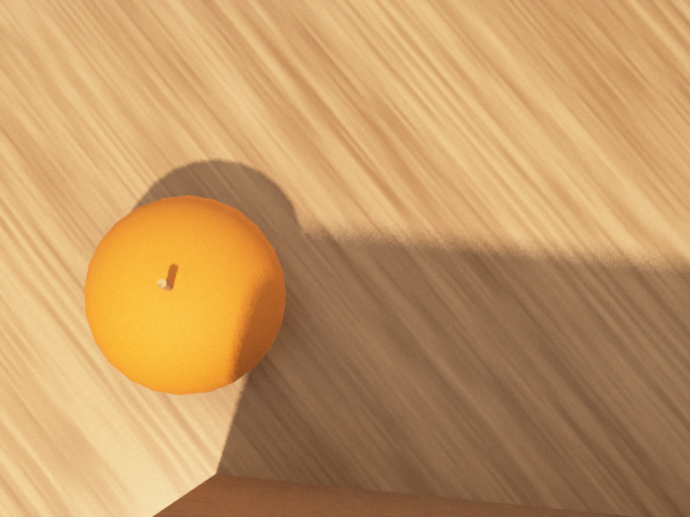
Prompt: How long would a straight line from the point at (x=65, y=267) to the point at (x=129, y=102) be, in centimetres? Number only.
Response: 6

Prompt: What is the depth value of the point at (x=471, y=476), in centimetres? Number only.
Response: 32

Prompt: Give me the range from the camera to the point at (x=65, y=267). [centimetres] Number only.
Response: 33

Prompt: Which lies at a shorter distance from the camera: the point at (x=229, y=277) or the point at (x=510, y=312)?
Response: point at (x=229, y=277)

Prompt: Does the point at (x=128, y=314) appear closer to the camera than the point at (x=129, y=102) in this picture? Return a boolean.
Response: True

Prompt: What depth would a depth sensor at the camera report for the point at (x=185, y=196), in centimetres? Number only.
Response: 30

